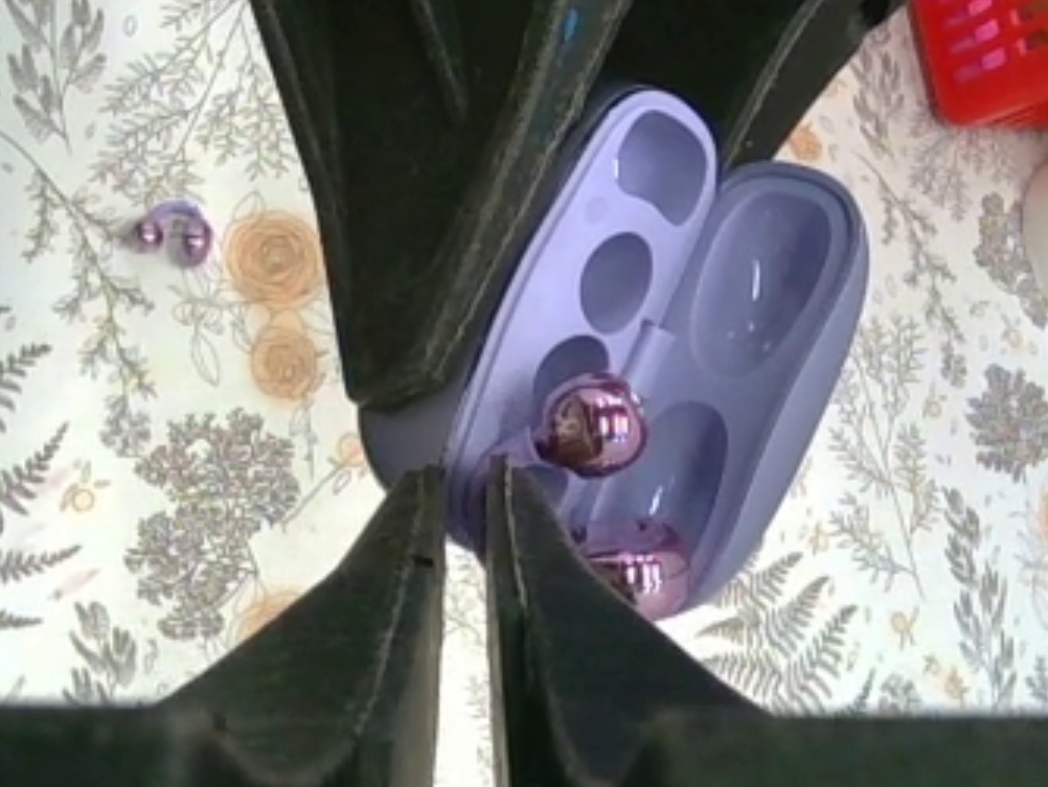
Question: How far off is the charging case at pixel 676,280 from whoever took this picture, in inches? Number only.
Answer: 6.5

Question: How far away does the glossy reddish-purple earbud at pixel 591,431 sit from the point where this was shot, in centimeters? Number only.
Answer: 15.2

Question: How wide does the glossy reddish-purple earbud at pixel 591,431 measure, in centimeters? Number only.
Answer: 1.4

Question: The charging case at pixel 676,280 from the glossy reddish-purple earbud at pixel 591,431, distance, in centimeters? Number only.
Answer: 2.6

